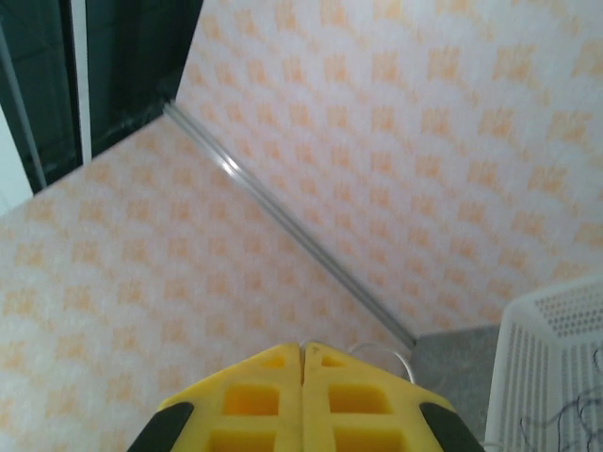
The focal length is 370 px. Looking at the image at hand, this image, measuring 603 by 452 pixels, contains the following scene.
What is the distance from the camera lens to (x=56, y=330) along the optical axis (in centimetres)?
69.4

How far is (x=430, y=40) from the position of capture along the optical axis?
538mm

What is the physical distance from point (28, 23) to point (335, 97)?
278.0 cm

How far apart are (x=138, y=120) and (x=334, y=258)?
3519 millimetres

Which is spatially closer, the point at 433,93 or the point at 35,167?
the point at 433,93

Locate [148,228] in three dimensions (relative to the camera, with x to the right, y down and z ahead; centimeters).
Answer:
(-36.0, 1.2, 84.2)

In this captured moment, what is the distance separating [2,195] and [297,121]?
8.935 feet

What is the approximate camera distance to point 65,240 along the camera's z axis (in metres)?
0.753

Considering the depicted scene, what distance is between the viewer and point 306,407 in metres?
0.063

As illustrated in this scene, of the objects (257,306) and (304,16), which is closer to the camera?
(304,16)

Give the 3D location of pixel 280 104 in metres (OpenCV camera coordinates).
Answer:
(-0.053, -0.249, 0.776)

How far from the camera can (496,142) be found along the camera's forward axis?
582 mm

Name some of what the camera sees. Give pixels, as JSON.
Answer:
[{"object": "thin white strand", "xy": [409, 369]}]

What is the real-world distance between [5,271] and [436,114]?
83.3 cm

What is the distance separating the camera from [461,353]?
2.828 ft

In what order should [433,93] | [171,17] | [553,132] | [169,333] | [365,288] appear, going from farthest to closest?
[171,17]
[365,288]
[169,333]
[433,93]
[553,132]

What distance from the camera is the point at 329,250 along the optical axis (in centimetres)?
102.0

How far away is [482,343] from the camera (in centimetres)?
83.2
